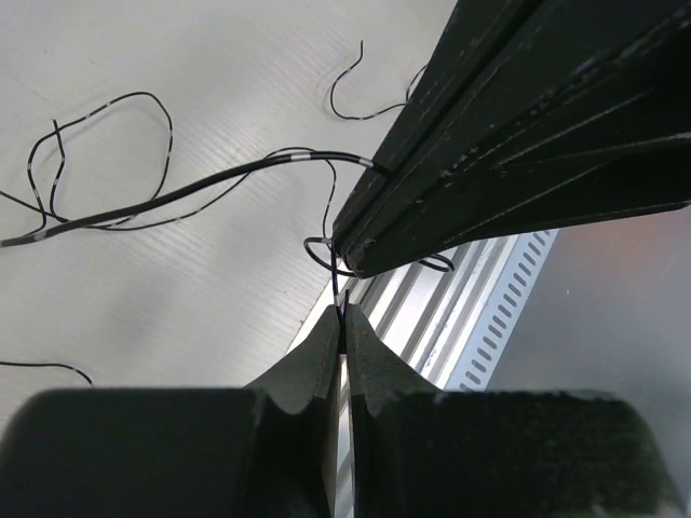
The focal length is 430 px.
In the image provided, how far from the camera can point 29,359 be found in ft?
0.73

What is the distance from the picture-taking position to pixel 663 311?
46.3 cm

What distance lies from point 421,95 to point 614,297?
440 mm

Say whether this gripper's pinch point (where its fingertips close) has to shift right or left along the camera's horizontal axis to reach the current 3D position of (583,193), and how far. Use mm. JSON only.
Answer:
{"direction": "right", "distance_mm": 54}

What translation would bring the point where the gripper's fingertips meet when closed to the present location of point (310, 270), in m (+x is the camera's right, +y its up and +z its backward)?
(-0.024, 0.014, -0.141)

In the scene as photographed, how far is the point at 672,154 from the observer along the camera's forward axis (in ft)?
0.30

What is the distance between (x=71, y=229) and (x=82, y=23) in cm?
11.7

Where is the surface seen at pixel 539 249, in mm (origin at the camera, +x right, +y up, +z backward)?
(173, 14, -382)

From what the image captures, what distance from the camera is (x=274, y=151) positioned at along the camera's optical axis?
28.1 cm

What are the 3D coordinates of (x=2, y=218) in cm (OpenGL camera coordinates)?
(-18.0, 2.5, -21.8)

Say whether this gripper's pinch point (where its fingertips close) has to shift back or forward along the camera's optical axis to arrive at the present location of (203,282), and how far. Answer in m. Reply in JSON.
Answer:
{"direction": "forward", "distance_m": 0.111}

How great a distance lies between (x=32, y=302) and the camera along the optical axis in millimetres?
223

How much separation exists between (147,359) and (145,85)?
16.2 cm

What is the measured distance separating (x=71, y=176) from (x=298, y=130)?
0.455 feet

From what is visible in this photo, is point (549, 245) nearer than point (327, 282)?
No

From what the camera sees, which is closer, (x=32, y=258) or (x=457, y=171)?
(x=457, y=171)

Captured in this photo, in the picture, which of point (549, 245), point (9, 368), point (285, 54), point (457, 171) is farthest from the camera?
point (549, 245)

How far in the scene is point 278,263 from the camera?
11.05 inches

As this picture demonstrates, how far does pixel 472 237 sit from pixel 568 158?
0.02 m

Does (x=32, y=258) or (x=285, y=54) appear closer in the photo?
(x=32, y=258)

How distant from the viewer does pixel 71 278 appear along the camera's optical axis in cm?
23.1

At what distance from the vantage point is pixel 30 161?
22.4 cm

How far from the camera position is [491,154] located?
71 millimetres

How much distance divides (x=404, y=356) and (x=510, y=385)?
11.3 centimetres

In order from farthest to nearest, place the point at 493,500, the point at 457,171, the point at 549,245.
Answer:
the point at 549,245
the point at 457,171
the point at 493,500

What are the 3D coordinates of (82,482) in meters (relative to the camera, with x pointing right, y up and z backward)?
(-0.019, -0.015, -0.029)

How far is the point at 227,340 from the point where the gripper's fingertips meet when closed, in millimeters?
141
